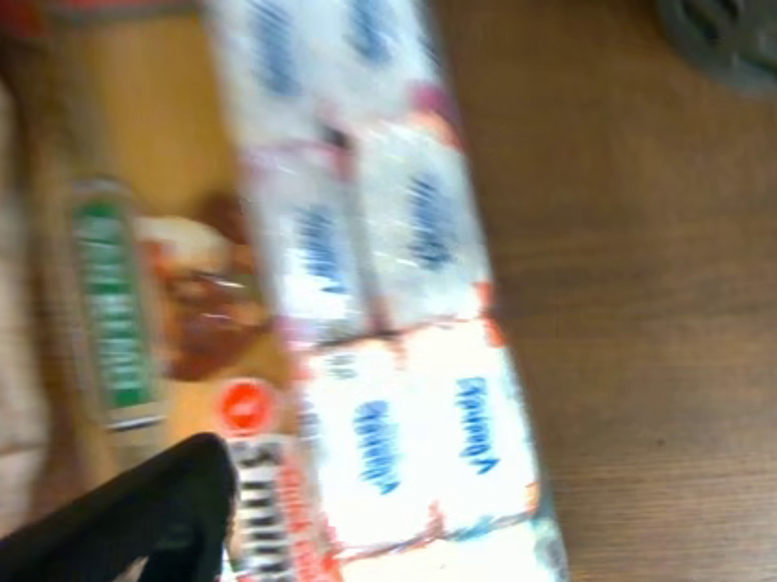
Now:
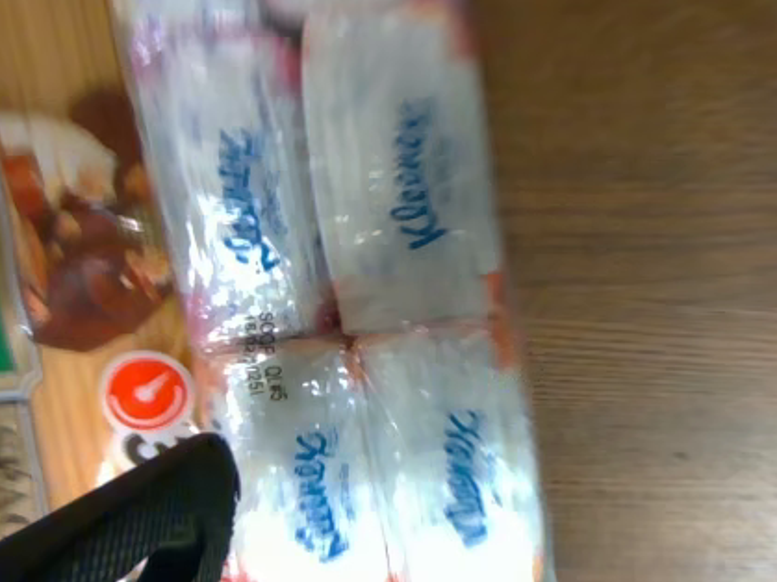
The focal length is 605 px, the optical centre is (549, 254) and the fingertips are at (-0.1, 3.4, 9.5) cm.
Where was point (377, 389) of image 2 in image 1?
[412, 366]
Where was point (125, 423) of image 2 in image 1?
[232, 432]
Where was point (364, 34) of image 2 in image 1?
[387, 138]
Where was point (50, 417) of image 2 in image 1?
[178, 433]
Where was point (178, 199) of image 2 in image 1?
[274, 253]
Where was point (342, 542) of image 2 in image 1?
[395, 479]
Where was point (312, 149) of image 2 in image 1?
[359, 213]
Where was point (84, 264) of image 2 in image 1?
[204, 318]
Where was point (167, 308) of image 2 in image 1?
[261, 343]
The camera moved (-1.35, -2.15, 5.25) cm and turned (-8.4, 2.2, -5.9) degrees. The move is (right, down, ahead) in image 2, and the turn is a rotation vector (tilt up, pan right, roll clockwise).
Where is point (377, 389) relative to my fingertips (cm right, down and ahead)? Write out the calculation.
In image 1: (412, 366)
Lens distortion: small
With the camera's turn undone = (412, 366) rotated by (8.4, -2.2, 5.9) degrees = (383, 261)
Shift in y = 261 - 389 = -128 px
Pixels from centre = 261 - 254 = 7 px
Depth = (focal length * move down - pixels from centre * move ahead) / shift = (605 * (-2.15) - 7 * 5.25) / (-128) = (-1300.75 - 36.75) / (-128) = -1337.5 / (-128) = 10.4 cm
Right of the camera = (x - centre x) * depth / focal length = (377 - 549) * 10.4 / 605 = -3.0 cm
Down from the camera = (y - centre y) * depth / focal length = (389 - 254) * 10.4 / 605 = 2.3 cm
Offset = (right, down, depth) - fingertips = (-3.0, 2.3, 10.4) - (-0.1, 3.4, 9.5) = (-2.9, -1.1, 0.9) cm
Would closing now pinch that exact spot? maybe
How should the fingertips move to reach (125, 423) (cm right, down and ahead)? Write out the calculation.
In image 1: (232, 432)
Lens distortion: small
With the camera's turn undone = (232, 432) rotated by (8.4, -2.2, 5.9) degrees = (199, 308)
Shift in y = 308 - 423 = -115 px
Pixels from centre = 308 - 254 = 54 px
Depth = (focal length * move down - pixels from centre * move ahead) / shift = (605 * (-2.15) - 54 * 5.25) / (-115) = (-1300.75 - 283.5) / (-115) = -1584.25 / (-115) = 13.8 cm
Right of the camera ~ -9.9 cm
Down from the camera ~ 3.9 cm
Offset = (right, down, depth) - fingertips = (-9.9, 3.9, 13.8) - (-0.1, 3.4, 9.5) = (-9.8, 0.5, 4.3) cm
Would closing now pinch that exact spot? no
